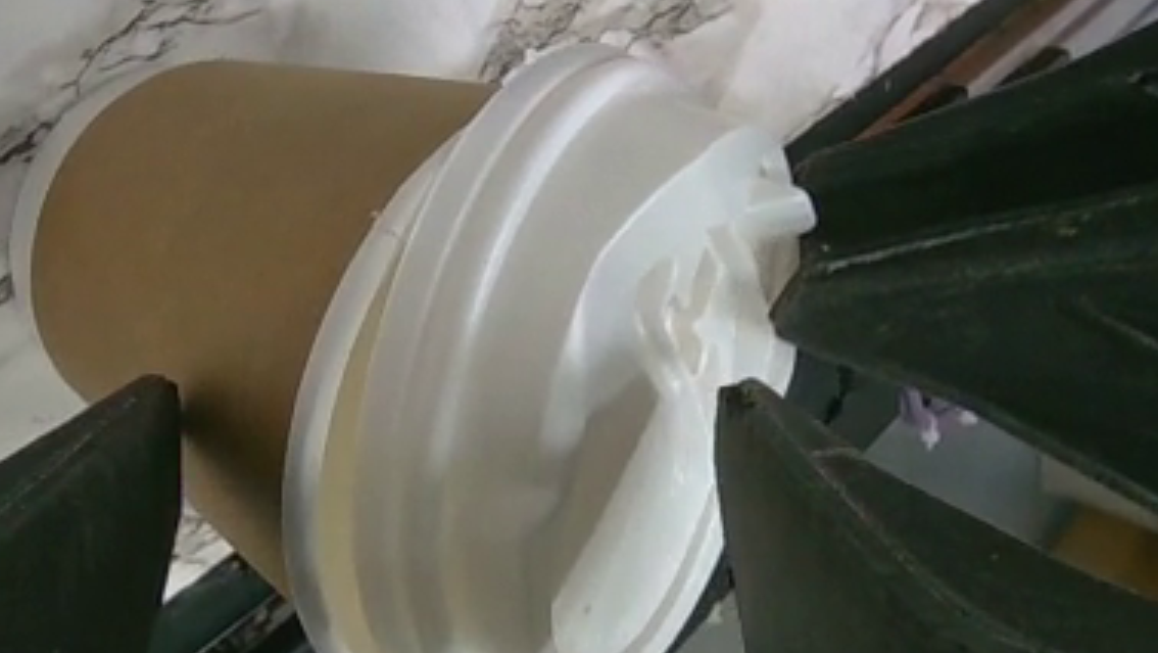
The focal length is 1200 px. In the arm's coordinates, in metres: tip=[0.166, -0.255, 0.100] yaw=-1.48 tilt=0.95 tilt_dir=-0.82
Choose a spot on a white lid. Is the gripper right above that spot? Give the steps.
White lid: at (546, 308)
Spot straight below the gripper: (446, 405)
Error right in the image ~ 0.003 m
Error up in the image ~ 0.016 m
Image right, in the arm's axes = (cos(yaw), sin(yaw)) = (cos(-1.48), sin(-1.48)) = (0.091, -0.996)
Image up, in the arm's axes = (-sin(yaw), cos(yaw)) = (0.996, 0.091)
Move = error right * image right + error up * image up = 0.003 * (0.091, -0.996) + 0.016 * (0.996, 0.091) = (0.016, -0.002) m
New position = tip + move = (0.166, -0.255) + (0.016, -0.002) = (0.182, -0.257) m
Length of the move = sqrt(0.016**2 + (-0.002)**2) = 0.016 m
Lined up (within 0.02 m)? 0.016 < 0.02, so yes
